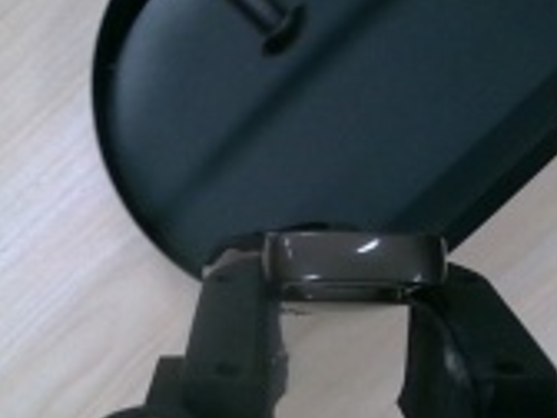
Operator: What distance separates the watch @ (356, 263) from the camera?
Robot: Its depth is about 3.6 inches.
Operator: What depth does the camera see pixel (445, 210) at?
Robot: That's 11.3 inches.
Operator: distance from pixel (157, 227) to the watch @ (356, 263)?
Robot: Estimated: 7.7 inches.
